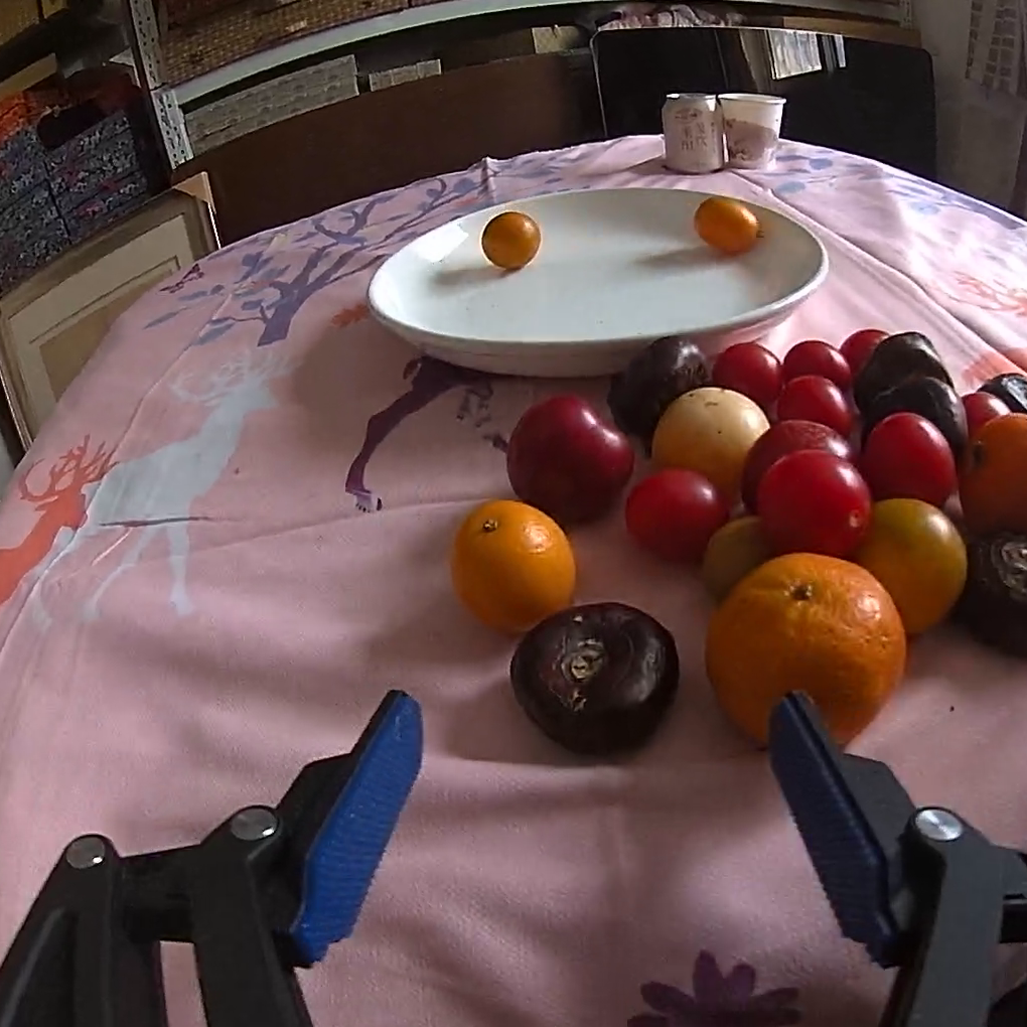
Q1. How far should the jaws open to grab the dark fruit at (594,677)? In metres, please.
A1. That'd be about 0.040 m.

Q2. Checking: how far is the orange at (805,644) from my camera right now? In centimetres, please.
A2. Maybe 12.1 cm.

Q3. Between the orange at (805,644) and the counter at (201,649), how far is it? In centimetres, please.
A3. Roughly 19.0 cm.

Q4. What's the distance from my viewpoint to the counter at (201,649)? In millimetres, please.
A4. About 182 mm.

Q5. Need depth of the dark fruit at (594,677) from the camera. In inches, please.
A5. It's roughly 5.7 in from the lens.

